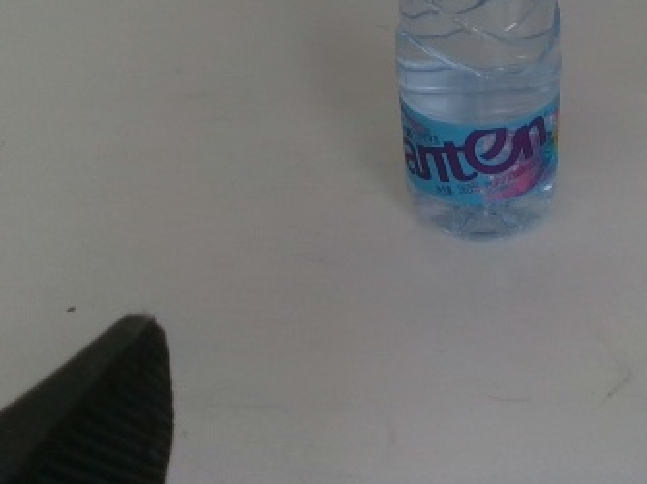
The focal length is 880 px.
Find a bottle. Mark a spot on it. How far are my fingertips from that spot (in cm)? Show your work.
Where the fingertips would meet: pixel (421, 372), depth ~ 11.9 cm
Bottle: pixel (479, 10), depth ~ 30.9 cm
Forward = object depth - fingertip depth = 30.9 - 11.9 = 19.0 cm
Right of the fingertips ~ 3.1 cm
Down from the fingertips ~ -7.7 cm
Total distance = sqrt(forward**2 + right**2 + down**2) = sqrt(19.0**2 + 3.1**2 + (-7.7)**2) = 20.7 cm
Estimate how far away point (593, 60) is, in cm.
49.4
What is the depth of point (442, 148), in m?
0.345
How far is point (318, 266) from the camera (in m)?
0.368
